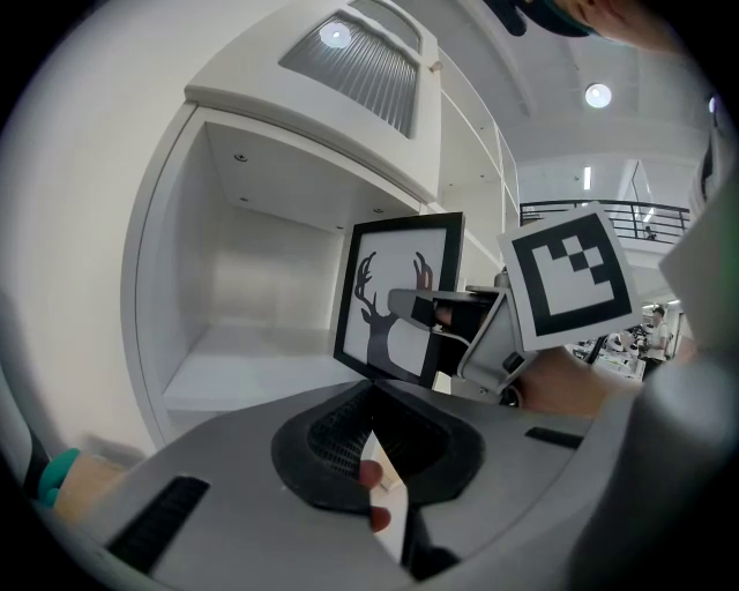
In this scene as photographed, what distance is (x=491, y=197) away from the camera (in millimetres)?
485

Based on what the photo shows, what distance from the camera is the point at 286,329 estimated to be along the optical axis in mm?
347

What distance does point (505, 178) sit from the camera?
2.128 ft

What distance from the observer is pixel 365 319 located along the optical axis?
8.93 inches

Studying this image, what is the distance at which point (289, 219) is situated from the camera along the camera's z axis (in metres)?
0.331

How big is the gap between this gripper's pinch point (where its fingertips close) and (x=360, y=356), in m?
0.120

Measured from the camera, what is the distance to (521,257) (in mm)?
72

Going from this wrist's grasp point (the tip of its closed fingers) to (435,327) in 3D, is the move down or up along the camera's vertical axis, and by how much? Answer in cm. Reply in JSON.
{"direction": "up", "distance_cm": 2.9}

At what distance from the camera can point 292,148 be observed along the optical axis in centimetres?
12.3

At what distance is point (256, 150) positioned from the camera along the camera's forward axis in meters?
0.121

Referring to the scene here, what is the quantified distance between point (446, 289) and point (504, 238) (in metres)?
0.081

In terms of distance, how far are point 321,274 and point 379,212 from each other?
205 millimetres

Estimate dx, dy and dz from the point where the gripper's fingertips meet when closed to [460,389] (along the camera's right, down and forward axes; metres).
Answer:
(0.059, 0.018, 0.003)

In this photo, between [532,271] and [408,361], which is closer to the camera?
[532,271]

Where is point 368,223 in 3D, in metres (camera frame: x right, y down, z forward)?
(-0.004, -0.103, 0.238)

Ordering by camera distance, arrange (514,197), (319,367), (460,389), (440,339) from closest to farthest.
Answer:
(460,389), (440,339), (319,367), (514,197)

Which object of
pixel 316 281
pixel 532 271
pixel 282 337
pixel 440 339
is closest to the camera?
pixel 532 271

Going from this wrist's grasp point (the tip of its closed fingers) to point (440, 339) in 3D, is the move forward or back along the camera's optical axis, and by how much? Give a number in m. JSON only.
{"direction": "forward", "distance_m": 0.046}

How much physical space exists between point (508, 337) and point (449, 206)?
70.2cm

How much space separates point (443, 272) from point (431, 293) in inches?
1.66

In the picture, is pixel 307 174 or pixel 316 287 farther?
pixel 316 287

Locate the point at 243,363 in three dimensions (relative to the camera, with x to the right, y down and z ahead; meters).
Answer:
(-0.158, 0.084, 0.179)

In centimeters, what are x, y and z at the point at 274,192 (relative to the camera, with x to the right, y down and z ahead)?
(-14.0, -14.9, 21.1)

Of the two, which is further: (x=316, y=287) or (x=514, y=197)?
(x=514, y=197)

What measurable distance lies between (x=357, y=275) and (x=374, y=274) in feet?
0.107

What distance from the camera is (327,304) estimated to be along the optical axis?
0.407 meters

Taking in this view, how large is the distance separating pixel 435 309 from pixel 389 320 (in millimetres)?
82
